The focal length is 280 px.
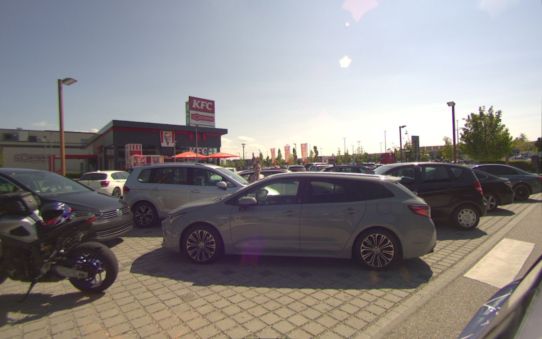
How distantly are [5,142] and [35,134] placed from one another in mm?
5968

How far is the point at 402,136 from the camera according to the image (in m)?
36.2

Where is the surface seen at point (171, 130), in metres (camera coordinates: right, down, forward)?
(-12.52, -4.46, 36.57)

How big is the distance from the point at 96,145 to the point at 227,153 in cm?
1914

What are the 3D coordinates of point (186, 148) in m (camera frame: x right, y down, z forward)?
(-11.02, -2.37, 38.08)

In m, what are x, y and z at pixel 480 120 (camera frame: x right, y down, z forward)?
(14.84, -3.07, 19.52)

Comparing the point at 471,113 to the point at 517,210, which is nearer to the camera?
the point at 517,210

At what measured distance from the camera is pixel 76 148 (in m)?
58.0

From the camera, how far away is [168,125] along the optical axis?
34.8m

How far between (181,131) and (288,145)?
120ft

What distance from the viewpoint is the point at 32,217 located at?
10.7 feet

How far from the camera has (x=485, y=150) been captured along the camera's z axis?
19.9 meters

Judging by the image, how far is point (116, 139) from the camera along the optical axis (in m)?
32.3

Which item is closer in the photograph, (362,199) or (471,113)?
(362,199)

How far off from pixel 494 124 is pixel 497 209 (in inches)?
530

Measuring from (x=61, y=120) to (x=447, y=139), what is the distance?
7175cm

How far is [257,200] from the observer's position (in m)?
4.88

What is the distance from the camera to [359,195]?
4453 mm

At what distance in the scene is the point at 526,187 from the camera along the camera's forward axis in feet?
37.2

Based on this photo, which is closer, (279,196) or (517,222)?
(279,196)

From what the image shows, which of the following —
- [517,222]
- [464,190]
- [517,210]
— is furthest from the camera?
[517,210]

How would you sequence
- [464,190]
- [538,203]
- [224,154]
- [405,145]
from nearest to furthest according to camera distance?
[464,190]
[538,203]
[224,154]
[405,145]

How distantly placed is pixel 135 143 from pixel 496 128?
114 feet
